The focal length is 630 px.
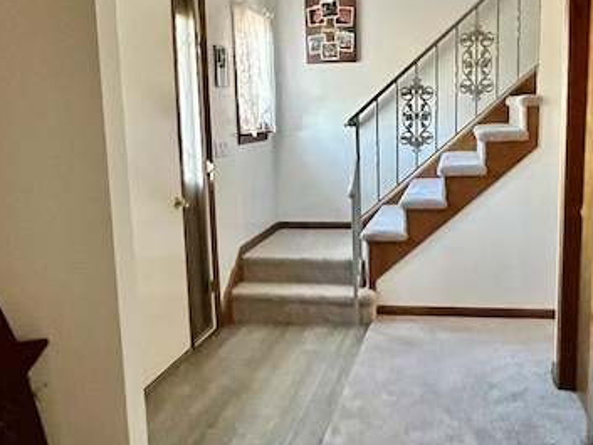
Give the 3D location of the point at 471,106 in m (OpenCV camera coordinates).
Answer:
(1.44, -0.95, 5.04)

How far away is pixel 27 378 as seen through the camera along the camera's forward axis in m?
2.15

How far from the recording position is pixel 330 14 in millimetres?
5153

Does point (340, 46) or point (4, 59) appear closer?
point (4, 59)

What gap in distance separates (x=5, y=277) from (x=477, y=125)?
340 centimetres

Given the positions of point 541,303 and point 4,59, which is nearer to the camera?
point 4,59

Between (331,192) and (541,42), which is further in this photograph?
(331,192)

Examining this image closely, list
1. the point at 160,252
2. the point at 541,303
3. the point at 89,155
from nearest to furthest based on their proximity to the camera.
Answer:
1. the point at 89,155
2. the point at 160,252
3. the point at 541,303

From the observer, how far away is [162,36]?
3.29 meters

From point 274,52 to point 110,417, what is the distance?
12.5ft

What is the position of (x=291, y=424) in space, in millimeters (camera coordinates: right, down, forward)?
(-17, 907, 2858)

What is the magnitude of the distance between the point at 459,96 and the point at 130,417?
3.84m

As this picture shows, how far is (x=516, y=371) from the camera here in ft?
10.5

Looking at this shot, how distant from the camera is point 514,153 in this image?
3.81m

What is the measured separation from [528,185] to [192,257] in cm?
211

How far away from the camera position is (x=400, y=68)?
5125 millimetres

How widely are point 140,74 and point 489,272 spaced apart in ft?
7.96

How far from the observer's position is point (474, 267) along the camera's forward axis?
3.99m

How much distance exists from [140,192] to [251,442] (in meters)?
1.28

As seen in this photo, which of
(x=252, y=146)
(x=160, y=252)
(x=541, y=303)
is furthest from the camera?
(x=252, y=146)

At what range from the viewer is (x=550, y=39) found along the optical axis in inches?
141

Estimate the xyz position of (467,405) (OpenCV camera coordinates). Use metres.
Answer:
(0.80, 0.85, 2.89)

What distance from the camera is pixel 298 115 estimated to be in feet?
17.7
